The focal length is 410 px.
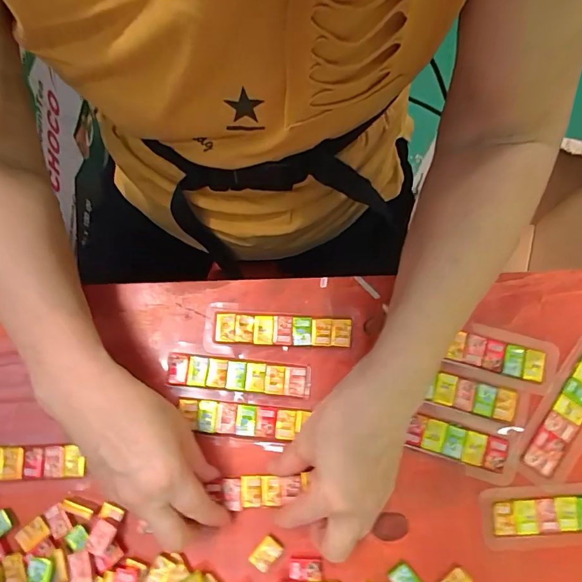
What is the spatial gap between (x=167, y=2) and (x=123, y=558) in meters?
0.379

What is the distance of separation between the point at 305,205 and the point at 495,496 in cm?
31.2

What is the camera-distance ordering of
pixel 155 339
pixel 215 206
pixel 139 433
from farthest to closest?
pixel 215 206 → pixel 155 339 → pixel 139 433

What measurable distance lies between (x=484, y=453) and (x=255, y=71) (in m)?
0.332

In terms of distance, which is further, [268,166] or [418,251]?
[268,166]

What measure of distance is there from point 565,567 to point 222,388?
31.5 centimetres

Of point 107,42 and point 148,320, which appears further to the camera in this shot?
point 148,320

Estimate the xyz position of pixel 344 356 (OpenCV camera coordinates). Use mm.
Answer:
(46, 61, 357)

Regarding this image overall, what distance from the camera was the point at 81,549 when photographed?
297 mm

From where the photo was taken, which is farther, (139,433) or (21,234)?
(21,234)

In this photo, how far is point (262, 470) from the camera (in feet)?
1.064

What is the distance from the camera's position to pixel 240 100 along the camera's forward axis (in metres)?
0.293

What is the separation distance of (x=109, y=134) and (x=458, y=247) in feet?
1.061

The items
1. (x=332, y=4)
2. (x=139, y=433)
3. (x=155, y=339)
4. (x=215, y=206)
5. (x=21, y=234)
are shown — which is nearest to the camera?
(x=332, y=4)

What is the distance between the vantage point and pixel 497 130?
300 mm

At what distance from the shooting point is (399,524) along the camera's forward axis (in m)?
0.317

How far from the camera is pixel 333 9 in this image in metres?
0.235

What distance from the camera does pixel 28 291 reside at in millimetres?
277

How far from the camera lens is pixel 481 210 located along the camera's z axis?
0.956 feet

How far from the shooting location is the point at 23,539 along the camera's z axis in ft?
0.976

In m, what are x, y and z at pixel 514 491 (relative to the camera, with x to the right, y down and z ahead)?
(0.182, 0.166, 0.320)

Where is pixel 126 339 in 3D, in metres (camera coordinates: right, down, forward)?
(-0.151, 0.047, 0.360)

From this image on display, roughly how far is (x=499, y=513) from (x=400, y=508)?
78 millimetres
